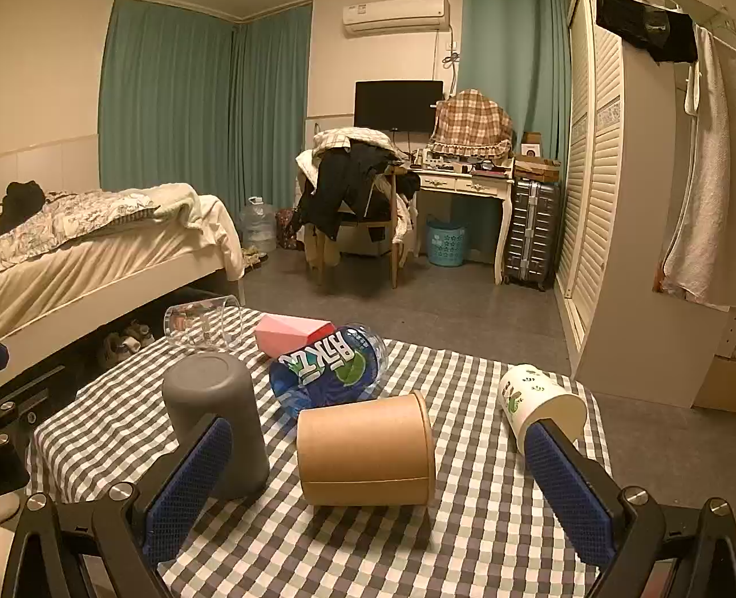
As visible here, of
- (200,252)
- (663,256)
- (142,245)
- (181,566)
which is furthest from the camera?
(200,252)

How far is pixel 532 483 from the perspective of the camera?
0.798ft

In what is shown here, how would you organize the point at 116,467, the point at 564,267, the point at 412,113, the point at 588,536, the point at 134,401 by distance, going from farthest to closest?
the point at 412,113, the point at 564,267, the point at 134,401, the point at 116,467, the point at 588,536

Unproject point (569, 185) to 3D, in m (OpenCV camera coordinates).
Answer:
(1.378, -0.806, 2.059)

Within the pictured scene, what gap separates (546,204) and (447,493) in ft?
7.069

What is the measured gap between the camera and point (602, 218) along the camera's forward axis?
1.259 m

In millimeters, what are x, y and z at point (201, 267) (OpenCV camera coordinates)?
(-765, -149, 1485)

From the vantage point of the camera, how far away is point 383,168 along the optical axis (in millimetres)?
1646

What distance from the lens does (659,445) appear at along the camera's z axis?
2.671ft

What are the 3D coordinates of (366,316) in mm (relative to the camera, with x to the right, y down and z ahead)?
(-10, 89, 1751)

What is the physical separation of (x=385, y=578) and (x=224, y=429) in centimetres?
16.6

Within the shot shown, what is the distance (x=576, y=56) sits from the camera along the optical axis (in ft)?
5.334

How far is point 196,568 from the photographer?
0.163m

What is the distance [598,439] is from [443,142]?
7.960 feet

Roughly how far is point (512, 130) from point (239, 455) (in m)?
2.663

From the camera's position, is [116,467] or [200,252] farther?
[200,252]

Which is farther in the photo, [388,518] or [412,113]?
[412,113]

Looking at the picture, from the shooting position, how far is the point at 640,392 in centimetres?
102.9

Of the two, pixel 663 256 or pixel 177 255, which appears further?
pixel 177 255

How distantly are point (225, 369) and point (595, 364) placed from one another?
129.2 cm

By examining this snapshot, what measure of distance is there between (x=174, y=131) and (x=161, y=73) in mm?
598

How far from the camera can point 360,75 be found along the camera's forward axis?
257.4cm

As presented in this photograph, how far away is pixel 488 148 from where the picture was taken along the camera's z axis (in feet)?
7.251
